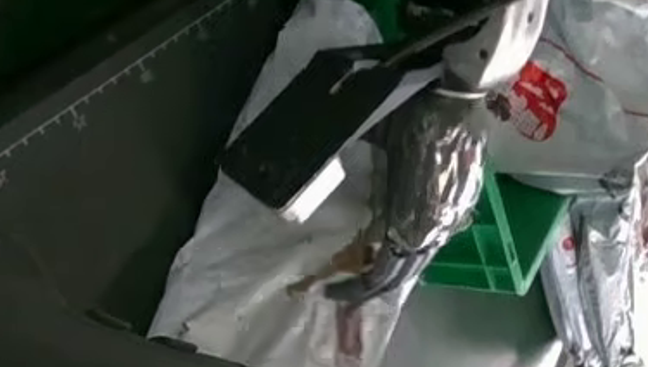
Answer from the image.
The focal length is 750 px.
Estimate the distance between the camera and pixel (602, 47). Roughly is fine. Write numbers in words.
Seventy-three centimetres.
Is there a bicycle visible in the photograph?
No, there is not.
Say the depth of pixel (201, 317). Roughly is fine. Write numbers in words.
Forty-five centimetres.
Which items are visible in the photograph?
A black and white rectangular object, white wrapping, a green plastic item, silvery packaging and a clear bag.
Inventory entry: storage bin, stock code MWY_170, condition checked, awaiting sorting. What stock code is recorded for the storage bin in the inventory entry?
The stock code recorded for the storage bin is MWY_170.
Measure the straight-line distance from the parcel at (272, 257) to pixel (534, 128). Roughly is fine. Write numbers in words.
Thirty-nine centimetres.
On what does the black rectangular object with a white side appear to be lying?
It appears to be lying on a crumpled, whitish sheet or wrapping.
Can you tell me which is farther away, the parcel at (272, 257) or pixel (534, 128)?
Pixel (534, 128).
